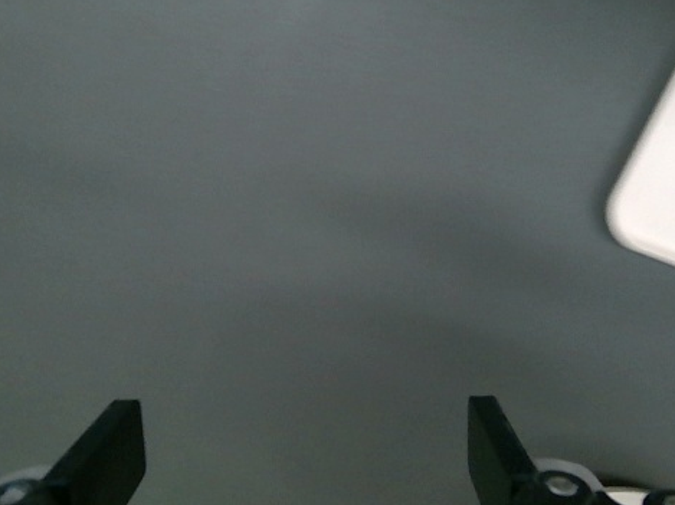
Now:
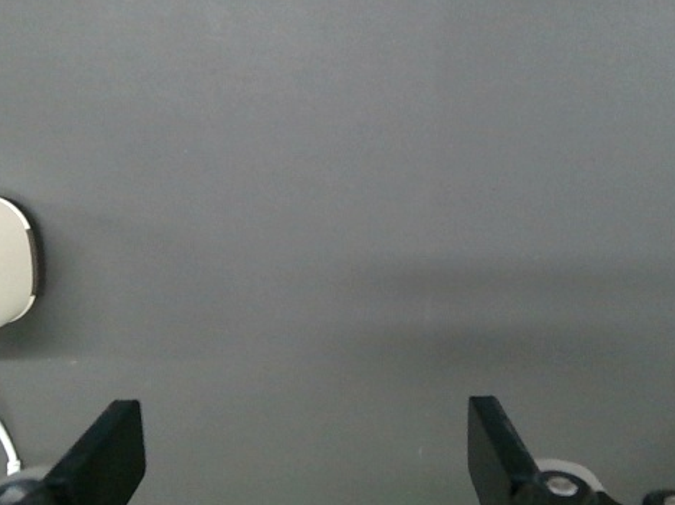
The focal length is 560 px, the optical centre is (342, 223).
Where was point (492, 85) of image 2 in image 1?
[342, 128]
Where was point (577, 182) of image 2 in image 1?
[409, 272]
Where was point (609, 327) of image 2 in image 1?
[396, 436]
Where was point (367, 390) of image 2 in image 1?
hidden
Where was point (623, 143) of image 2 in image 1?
[475, 247]
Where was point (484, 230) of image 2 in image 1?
[286, 289]
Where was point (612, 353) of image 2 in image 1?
[391, 463]
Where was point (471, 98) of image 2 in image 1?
[312, 134]
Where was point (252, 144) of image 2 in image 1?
[42, 100]
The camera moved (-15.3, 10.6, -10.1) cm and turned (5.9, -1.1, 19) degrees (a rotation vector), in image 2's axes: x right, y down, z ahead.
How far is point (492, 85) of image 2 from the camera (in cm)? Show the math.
Same point in image 1: (342, 128)
Lens distortion: small
Corrected for the turn = (342, 128) rotated by (-5.9, 1.1, -19) degrees = (331, 189)
Disparity in x = 331 − 492 = -161 px
Pixels from centre = 331 − 342 = -11 px
Depth = (focal length × move right − pixels from centre × move ahead) ÷ disparity = (560 × (-15.3) − (-11) × (-10.1)) ÷ (-161) = (-8568 − 111.1) ÷ (-161) = -8679.1 ÷ (-161) = 53.9 cm
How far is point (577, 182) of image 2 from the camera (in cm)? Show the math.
Same point in image 1: (409, 272)
Lens distortion: small
Corrected for the turn = (409, 272) rotated by (-5.9, 1.1, -19) degrees = (443, 303)
Disparity in x = 443 − 577 = -134 px
Pixels from centre = 443 − 342 = 101 px
Depth = (focal length × move right − pixels from centre × move ahead) ÷ disparity = (560 × (-15.3) − 101 × (-10.1)) ÷ (-134) = (-8568 − (-1020.1)) ÷ (-134) = -7547.9 ÷ (-134) = 56.3 cm
